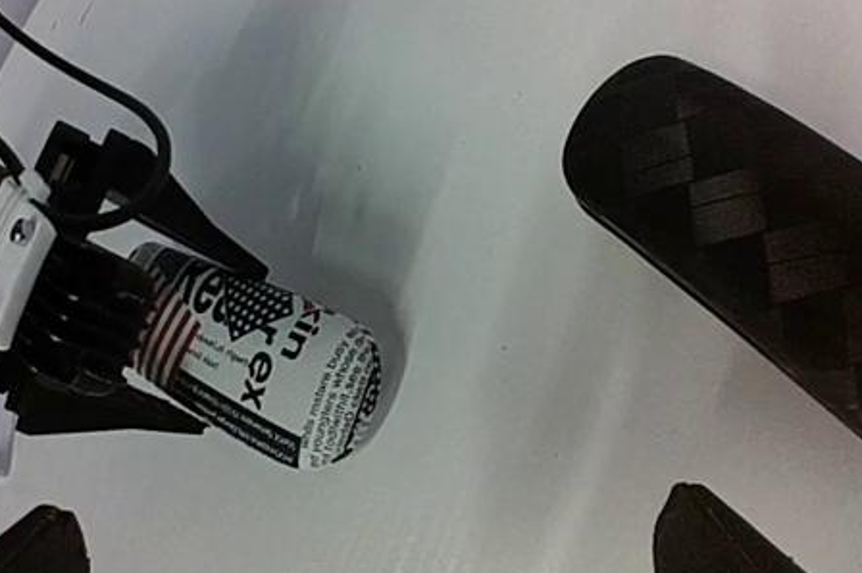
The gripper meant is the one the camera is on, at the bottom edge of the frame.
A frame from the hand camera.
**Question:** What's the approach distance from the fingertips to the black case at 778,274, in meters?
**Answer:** about 0.071m

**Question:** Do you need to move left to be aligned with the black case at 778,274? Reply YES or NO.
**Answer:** NO

